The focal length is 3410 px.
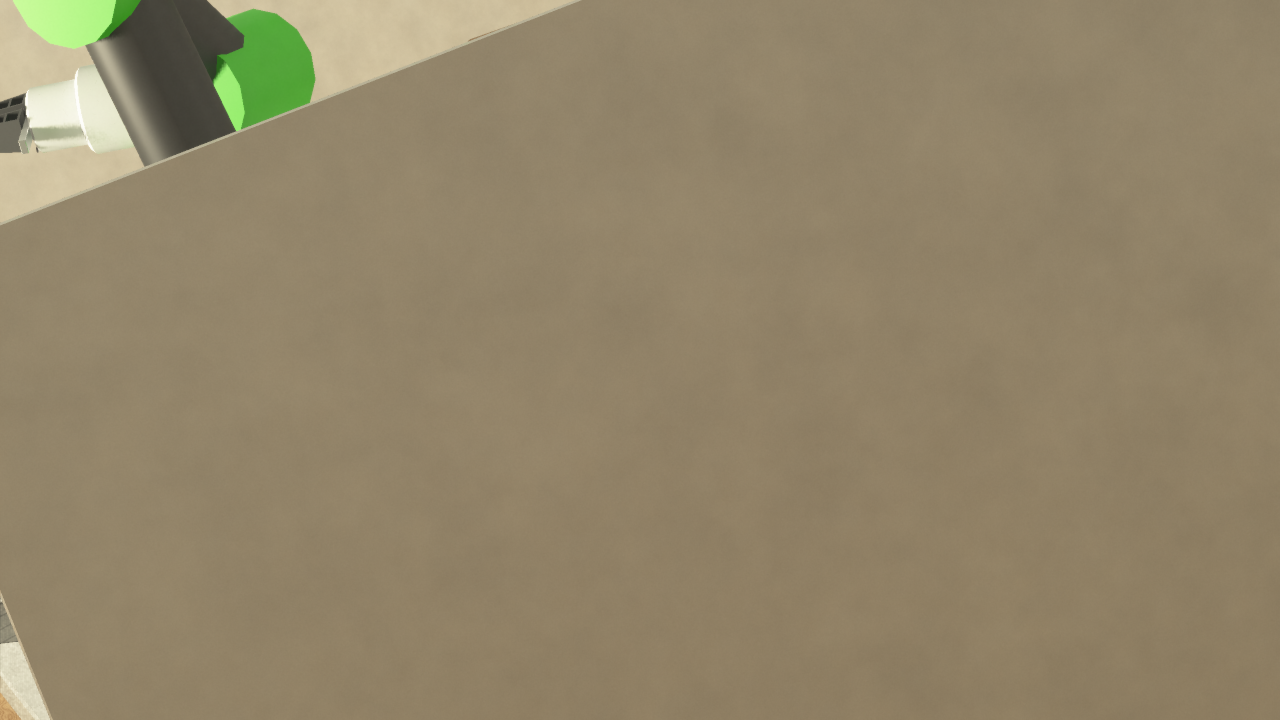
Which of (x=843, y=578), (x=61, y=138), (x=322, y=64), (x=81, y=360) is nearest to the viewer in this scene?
(x=81, y=360)

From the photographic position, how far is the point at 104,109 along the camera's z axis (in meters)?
2.849

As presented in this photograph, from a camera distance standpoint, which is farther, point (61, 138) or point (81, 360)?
point (61, 138)

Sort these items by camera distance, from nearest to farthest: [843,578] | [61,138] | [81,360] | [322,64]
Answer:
[81,360] → [843,578] → [61,138] → [322,64]

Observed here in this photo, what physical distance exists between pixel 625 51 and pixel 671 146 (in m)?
0.059

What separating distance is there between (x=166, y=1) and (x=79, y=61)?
307.6 centimetres

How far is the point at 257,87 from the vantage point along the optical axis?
9.283 feet

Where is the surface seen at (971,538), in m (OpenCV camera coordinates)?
(0.191, 0.103, 1.965)

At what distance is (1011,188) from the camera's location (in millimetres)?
1959

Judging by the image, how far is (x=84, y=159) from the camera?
5.740 meters

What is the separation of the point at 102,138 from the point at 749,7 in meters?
1.085

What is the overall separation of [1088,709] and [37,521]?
0.622m

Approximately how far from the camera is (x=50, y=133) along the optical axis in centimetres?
286.6

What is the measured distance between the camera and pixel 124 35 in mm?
2707

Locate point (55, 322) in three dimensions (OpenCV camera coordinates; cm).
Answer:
(-30.8, -2.0, 180.1)

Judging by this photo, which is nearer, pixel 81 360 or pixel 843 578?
pixel 81 360

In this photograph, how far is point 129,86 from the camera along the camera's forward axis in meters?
2.716

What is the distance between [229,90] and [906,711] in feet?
3.516

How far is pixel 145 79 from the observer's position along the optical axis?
8.896ft

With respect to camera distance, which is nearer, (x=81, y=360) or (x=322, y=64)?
(x=81, y=360)

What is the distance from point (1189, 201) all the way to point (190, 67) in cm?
101.0

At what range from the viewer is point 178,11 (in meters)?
2.761

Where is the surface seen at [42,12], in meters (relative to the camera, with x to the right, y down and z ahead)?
(-0.474, -0.276, 2.710)
